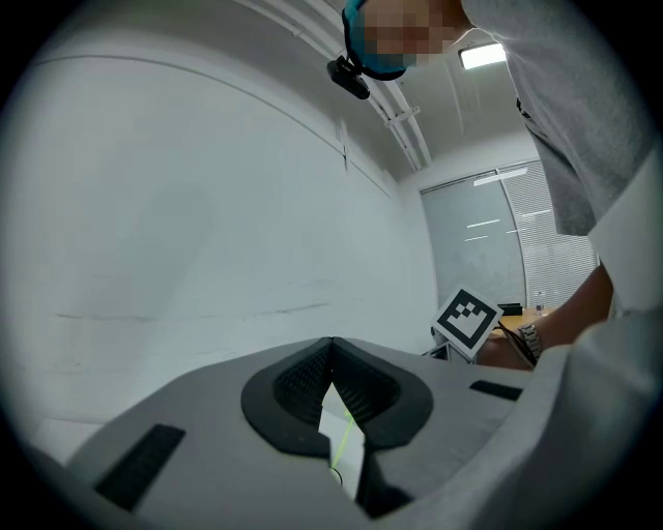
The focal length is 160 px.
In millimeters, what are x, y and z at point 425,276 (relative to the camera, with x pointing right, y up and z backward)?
(1164, -170, -1773)

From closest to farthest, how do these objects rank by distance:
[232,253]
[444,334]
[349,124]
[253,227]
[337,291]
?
[444,334] → [232,253] → [253,227] → [337,291] → [349,124]

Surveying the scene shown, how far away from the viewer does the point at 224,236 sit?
46.0 centimetres

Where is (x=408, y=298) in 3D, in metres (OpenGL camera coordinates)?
(0.894, -0.412, -1.685)

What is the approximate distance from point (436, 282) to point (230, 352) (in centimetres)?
208.2

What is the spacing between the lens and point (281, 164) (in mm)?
665

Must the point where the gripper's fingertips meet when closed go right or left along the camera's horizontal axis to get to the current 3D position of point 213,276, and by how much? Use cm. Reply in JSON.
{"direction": "left", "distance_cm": 37.7}

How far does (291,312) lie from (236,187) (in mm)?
533

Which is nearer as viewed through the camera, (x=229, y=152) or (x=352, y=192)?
(x=229, y=152)

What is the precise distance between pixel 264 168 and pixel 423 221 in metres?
1.973

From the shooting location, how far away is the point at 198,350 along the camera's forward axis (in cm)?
34.7

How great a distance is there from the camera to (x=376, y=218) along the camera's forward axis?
133.7 cm

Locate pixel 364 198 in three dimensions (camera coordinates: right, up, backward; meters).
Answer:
(0.270, 0.540, -1.226)

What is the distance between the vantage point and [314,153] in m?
0.851

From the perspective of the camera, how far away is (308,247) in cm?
72.9

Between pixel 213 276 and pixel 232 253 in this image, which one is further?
pixel 232 253

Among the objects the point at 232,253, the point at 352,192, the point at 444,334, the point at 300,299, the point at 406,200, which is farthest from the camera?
the point at 406,200

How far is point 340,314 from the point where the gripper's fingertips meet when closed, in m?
0.753

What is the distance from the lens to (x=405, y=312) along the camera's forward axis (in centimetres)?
156.3

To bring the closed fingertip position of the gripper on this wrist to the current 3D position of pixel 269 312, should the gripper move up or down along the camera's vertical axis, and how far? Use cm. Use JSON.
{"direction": "down", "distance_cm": 12.9}

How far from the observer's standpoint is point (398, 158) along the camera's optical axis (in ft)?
7.100

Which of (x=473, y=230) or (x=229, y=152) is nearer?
(x=229, y=152)

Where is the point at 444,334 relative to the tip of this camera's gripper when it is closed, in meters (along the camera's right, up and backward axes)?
(0.121, -0.028, -0.036)

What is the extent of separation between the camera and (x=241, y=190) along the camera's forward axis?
0.517m

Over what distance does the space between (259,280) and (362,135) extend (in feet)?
6.632

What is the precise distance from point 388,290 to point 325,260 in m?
0.775

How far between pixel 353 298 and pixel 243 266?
65.0 centimetres
